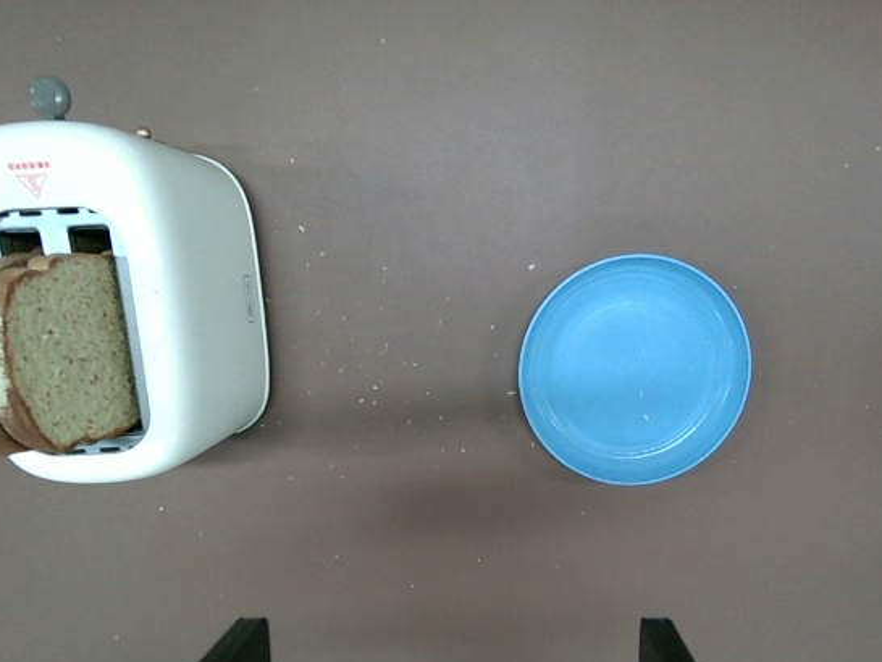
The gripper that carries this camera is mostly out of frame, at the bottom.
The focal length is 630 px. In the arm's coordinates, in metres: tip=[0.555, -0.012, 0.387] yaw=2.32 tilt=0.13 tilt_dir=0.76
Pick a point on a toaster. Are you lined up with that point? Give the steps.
Toaster: at (62, 186)
Going straight down, the gripper lands at: (484, 366)
Offset right in the picture ≈ -0.240 m
Offset up in the picture ≈ 0.140 m
Picture right, in the arm's axes = (cos(yaw), sin(yaw)) = (cos(2.32), sin(2.32)) = (-0.681, 0.732)
Picture up, in the arm's axes = (-sin(yaw), cos(yaw)) = (-0.732, -0.681)
Move = offset right * picture right + offset up * picture up = -0.240 * (-0.681, 0.732) + 0.140 * (-0.732, -0.681) = (0.061, -0.271) m
New position = tip + move = (0.555, -0.012) + (0.061, -0.271) = (0.616, -0.283) m
Length of the move = sqrt(0.061^2 + (-0.271)^2) = 0.278 m
Lined up (within 0.02 m)? 0.278 >= 0.02, so no
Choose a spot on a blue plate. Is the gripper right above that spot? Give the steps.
Blue plate: at (637, 347)
Going straight down, the gripper lands at: (484, 366)
Offset right in the picture ≈ 0.134 m
Offset up in the picture ≈ 0.015 m
Picture right, in the arm's axes = (cos(yaw), sin(yaw)) = (cos(2.32), sin(2.32)) = (-0.681, 0.732)
Picture up, in the arm's axes = (-sin(yaw), cos(yaw)) = (-0.732, -0.681)
Move = offset right * picture right + offset up * picture up = 0.134 * (-0.681, 0.732) + 0.015 * (-0.732, -0.681) = (-0.102, 0.088) m
New position = tip + move = (0.555, -0.012) + (-0.102, 0.088) = (0.453, 0.076) m
Length of the move = sqrt((-0.102)^2 + 0.088^2) = 0.135 m
Lined up (within 0.02 m)? 0.135 >= 0.02, so no
